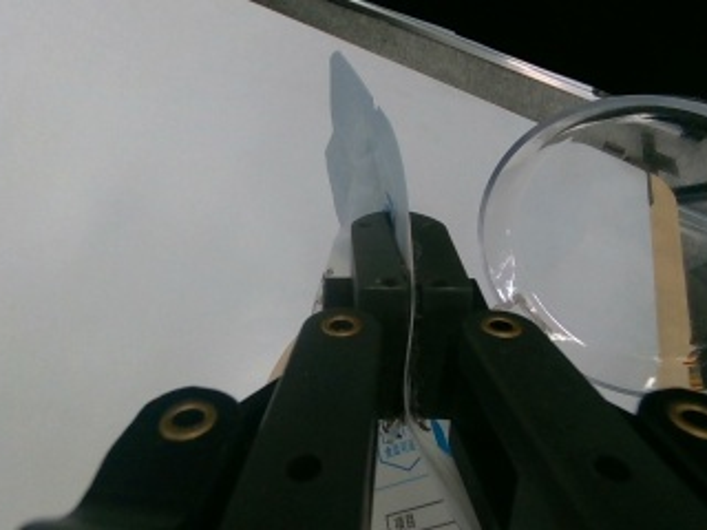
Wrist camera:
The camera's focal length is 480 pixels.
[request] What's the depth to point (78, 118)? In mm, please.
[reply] 270 mm
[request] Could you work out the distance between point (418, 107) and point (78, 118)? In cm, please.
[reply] 21.7 cm
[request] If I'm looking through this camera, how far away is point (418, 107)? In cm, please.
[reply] 34.3 cm
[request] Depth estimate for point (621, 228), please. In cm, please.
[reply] 34.4 cm
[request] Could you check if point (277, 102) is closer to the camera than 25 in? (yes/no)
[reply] Yes
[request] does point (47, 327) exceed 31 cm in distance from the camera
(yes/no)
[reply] No
